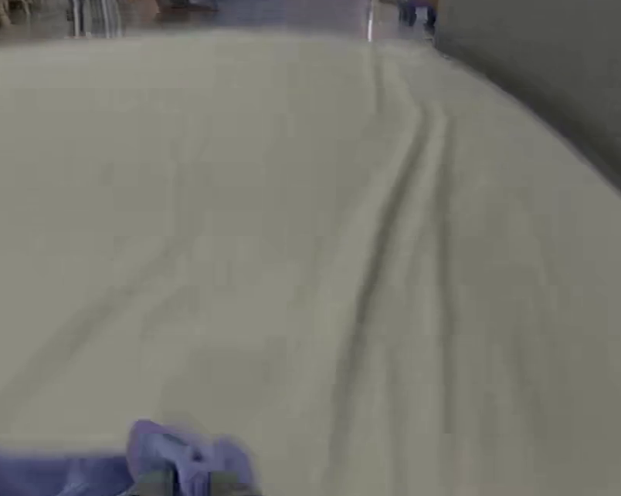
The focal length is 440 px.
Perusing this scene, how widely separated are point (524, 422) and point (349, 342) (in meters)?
0.14

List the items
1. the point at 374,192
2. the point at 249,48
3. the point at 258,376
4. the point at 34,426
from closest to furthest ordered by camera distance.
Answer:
1. the point at 34,426
2. the point at 258,376
3. the point at 374,192
4. the point at 249,48

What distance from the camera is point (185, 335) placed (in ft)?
0.92

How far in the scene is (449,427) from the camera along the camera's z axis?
0.26 metres

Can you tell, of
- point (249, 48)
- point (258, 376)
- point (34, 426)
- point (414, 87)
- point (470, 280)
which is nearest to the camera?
point (34, 426)

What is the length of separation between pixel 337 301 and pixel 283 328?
0.05m

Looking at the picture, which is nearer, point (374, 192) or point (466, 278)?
point (466, 278)

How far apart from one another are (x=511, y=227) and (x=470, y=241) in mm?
73

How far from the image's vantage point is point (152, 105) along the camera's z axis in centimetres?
59.6

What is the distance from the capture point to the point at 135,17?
3647 millimetres

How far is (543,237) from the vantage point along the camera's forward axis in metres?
0.46

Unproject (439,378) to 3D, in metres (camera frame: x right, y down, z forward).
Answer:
(0.091, 0.085, 0.288)

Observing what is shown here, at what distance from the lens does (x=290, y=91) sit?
68.9 cm

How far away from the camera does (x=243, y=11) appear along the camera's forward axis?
4469 millimetres

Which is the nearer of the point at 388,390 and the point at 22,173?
the point at 388,390

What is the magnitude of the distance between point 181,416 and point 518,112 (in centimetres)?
84.9

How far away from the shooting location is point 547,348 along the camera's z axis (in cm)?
32.6

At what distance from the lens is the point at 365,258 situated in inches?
14.73

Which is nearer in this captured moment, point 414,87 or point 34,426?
point 34,426

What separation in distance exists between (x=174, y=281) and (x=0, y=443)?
17.1 centimetres

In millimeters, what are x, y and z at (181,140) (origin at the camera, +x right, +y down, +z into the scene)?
(-150, -133, 507)

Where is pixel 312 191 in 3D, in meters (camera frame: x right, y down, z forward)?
(0.003, -0.057, 0.446)

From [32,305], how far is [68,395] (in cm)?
9.0
